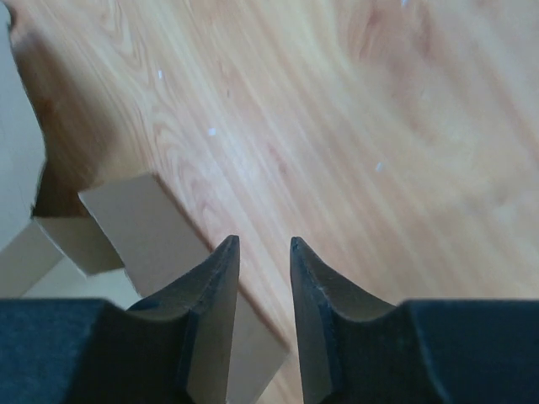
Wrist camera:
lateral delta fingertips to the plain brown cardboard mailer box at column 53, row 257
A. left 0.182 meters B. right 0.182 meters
A
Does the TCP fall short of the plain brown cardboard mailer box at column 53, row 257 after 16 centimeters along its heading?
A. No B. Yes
A
